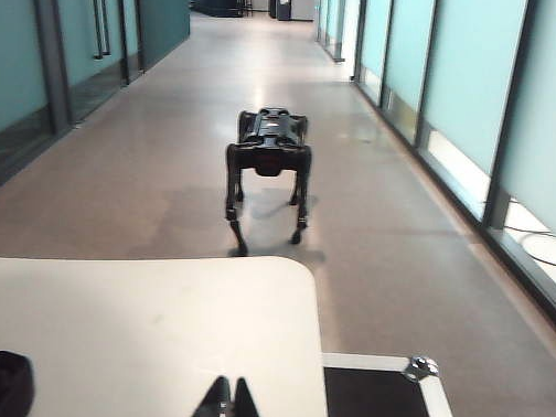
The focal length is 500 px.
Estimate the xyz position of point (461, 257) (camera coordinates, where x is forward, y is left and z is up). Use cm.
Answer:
(202.7, -73.6, -19.6)

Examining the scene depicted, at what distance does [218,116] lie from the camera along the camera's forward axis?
383.5 cm

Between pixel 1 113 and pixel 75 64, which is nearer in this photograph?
pixel 1 113

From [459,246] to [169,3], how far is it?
4890mm

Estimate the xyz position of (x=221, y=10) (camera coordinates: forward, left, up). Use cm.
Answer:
(750.0, 86.0, 299.8)

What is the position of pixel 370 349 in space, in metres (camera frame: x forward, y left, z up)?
(1.514, -0.274, -0.418)

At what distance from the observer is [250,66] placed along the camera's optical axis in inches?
217.48

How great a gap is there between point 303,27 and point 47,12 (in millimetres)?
5395

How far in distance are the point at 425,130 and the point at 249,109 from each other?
1.508m

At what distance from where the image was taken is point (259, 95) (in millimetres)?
4504

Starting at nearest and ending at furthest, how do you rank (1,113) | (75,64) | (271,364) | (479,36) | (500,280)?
(271,364), (500,280), (479,36), (1,113), (75,64)

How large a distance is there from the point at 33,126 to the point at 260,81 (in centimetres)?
264.3

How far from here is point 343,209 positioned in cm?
241.4

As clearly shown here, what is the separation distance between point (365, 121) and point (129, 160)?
6.015ft

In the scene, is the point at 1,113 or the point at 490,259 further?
the point at 1,113

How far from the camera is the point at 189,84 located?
484.5 cm

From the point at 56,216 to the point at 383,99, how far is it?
8.724 ft

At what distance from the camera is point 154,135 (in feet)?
11.035

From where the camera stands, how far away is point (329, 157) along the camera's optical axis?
3.100 meters

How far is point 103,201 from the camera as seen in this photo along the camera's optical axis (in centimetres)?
239.9

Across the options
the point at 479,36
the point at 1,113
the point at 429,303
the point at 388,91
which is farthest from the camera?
the point at 388,91

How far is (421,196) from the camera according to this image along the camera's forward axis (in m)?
2.575

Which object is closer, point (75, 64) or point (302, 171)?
point (302, 171)
